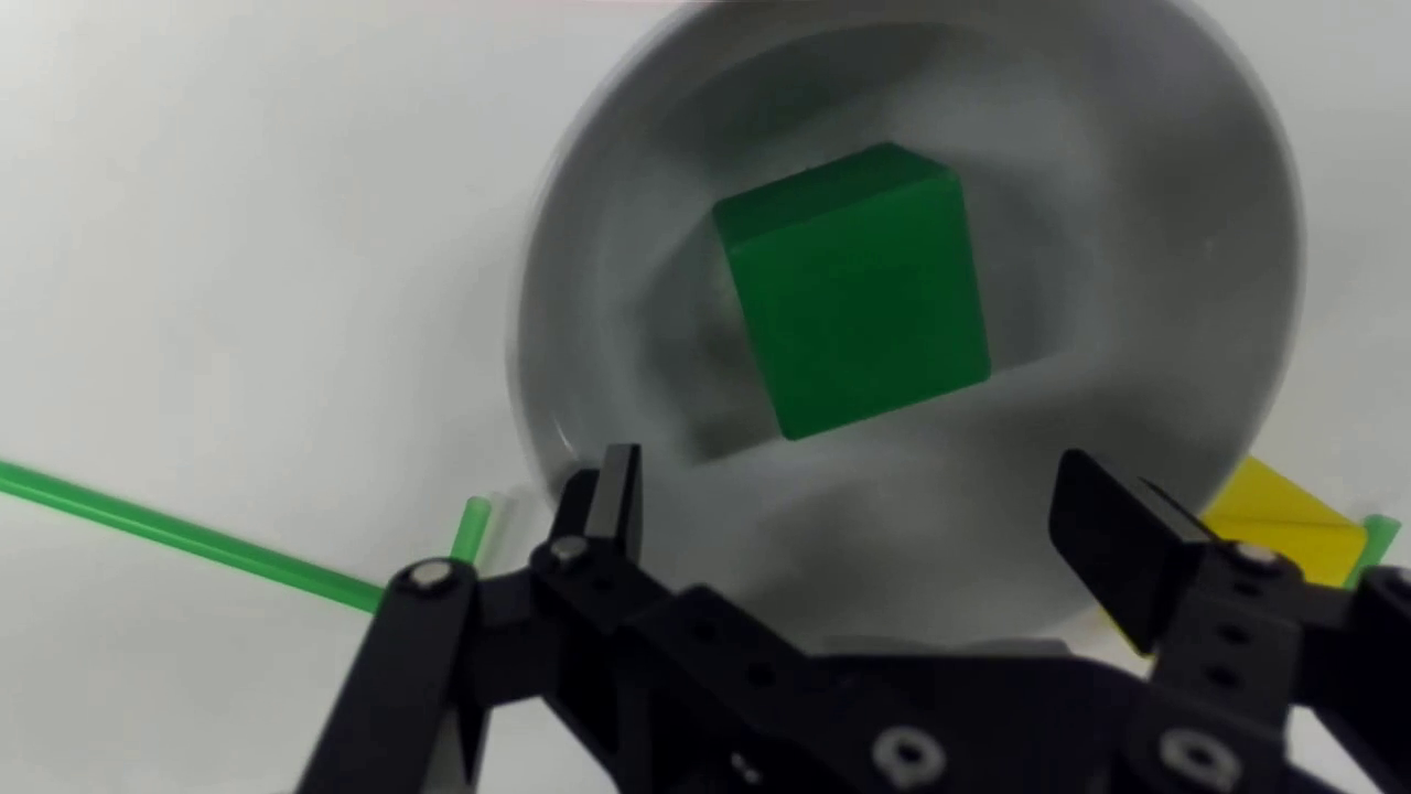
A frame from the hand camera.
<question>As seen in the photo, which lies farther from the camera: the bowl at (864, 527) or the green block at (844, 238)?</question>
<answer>bowl</answer>
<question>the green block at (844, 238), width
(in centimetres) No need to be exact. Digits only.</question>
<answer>5</answer>
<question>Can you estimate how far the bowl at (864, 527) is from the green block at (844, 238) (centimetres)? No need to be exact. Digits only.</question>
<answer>10</answer>
